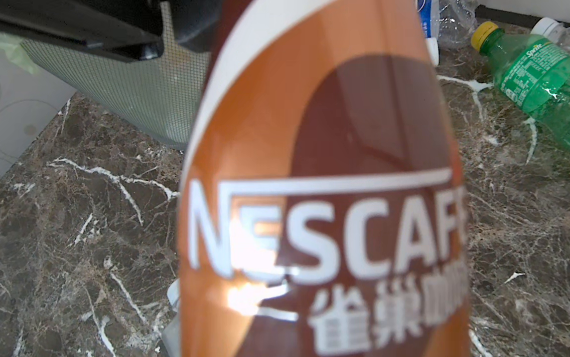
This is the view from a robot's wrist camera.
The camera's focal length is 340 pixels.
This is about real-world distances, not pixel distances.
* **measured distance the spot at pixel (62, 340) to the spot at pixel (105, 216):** 0.135 m
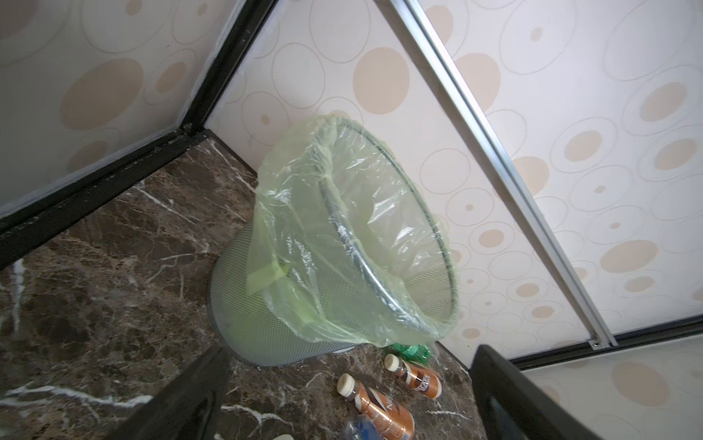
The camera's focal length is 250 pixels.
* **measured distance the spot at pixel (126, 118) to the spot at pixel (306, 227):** 0.363 m
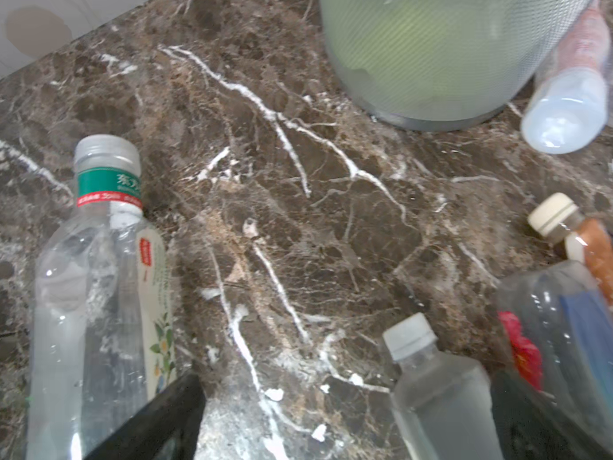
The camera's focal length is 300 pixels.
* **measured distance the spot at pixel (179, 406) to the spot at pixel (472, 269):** 0.216 m
